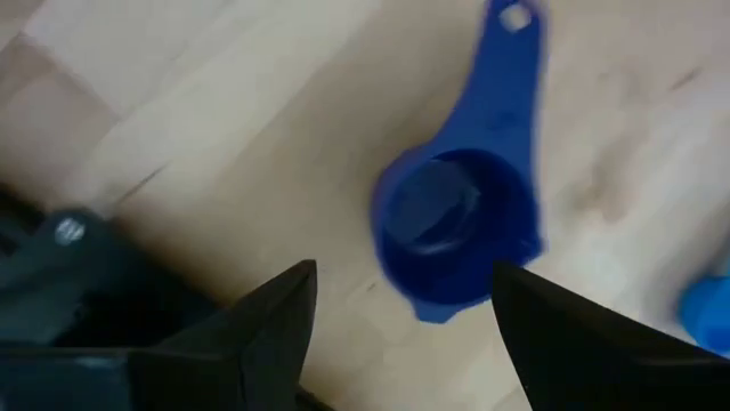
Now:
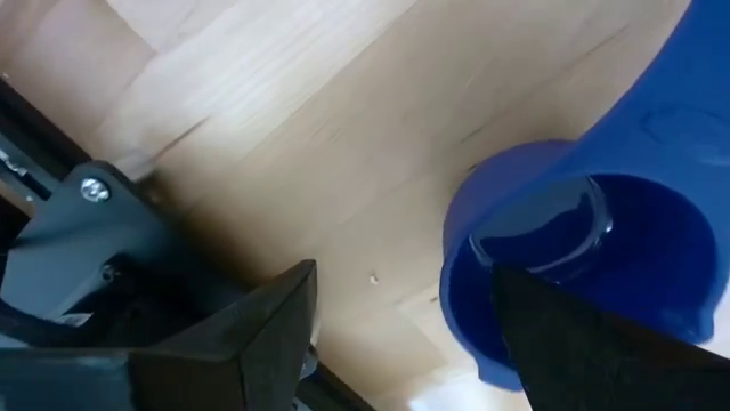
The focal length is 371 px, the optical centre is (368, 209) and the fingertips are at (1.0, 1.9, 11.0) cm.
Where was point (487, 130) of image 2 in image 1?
[386, 145]
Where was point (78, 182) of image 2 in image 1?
[51, 229]
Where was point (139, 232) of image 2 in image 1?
[112, 265]
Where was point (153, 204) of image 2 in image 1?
[126, 239]
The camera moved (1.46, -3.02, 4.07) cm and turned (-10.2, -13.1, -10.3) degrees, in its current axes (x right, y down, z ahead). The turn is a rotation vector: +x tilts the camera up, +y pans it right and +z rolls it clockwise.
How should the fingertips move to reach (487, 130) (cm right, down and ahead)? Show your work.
In image 1: (386, 145)
Lens distortion: small
Without the rotation = (386, 145) rotated by (10.2, 13.1, 10.3) degrees = (495, 83)
Parallax in y = 83 - 130 = -47 px
Pixels from centre = 83 - 209 = -126 px
Depth = (focal length * move down - pixels from centre * move ahead) / parallax = (371 * (-3.02) - (-126) * 4.07) / (-47) = (-1120.42 - (-512.82)) / (-47) = -607.6 / (-47) = 12.9 cm
Right of the camera = (x - centre x) * depth / focal length = (487 - 368) * 12.9 / 371 = 4.1 cm
Down from the camera = (y - centre y) * depth / focal length = (130 - 209) * 12.9 / 371 = -2.7 cm
From the fingertips = (right, down, depth) - fingertips = (4.1, -2.7, 12.9) - (1.0, 1.9, 11.0) = (3.1, -4.6, 1.9) cm
Between the fingers? no
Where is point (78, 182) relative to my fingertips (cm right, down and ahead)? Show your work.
In image 1: (51, 229)
Lens distortion: small
Without the rotation = (51, 229) rotated by (10.2, 13.1, 10.3) degrees = (178, 122)
Parallax in x = 178 - 78 = 100 px
Pixels from centre = 178 - 368 = -190 px
Depth = (focal length * move right - pixels from centre * move ahead) / parallax = (371 * 1.46 - (-190) * 4.07) / 100 = (541.66 - (-773.3)) / 100 = 1314.96 / 100 = 13.1 cm
Right of the camera ~ -10.4 cm
Down from the camera ~ -1.0 cm
From the fingertips = (right, down, depth) - fingertips = (-10.4, -1.0, 13.1) - (1.0, 1.9, 11.0) = (-11.4, -2.9, 2.1) cm
Between the fingers? no
